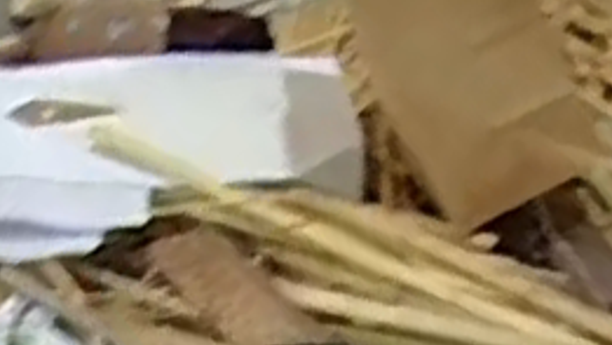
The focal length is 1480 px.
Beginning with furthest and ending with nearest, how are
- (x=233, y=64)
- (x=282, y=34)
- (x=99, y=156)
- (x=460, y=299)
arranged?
(x=282, y=34) > (x=233, y=64) > (x=99, y=156) > (x=460, y=299)

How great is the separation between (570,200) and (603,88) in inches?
10.45

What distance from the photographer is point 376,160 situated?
101.9 centimetres

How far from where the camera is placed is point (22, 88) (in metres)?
1.063

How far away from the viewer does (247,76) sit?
108.8 cm

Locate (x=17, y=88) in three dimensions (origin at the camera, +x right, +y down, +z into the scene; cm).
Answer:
(-20.9, -6.1, 106.4)

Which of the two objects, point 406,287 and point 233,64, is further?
point 233,64

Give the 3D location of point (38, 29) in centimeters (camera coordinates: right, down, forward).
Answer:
(-22.6, -12.1, 124.1)

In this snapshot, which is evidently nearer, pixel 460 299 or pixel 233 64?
pixel 460 299

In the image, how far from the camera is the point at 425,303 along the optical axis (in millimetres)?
839

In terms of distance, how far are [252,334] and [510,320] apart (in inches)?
5.54

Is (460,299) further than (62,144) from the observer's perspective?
No

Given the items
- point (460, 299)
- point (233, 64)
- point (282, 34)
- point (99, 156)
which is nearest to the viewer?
point (460, 299)

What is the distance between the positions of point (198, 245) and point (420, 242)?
133 millimetres

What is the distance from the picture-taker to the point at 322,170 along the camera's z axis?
94.4cm

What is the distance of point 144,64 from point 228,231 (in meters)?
0.243

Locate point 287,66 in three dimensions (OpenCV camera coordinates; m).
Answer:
(-0.014, -0.079, 1.104)

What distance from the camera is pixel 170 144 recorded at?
0.991 meters

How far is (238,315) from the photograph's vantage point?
817 mm

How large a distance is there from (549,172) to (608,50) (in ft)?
1.343

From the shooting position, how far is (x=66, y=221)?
874mm

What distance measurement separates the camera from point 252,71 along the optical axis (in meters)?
1.097

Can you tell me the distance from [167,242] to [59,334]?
137 millimetres
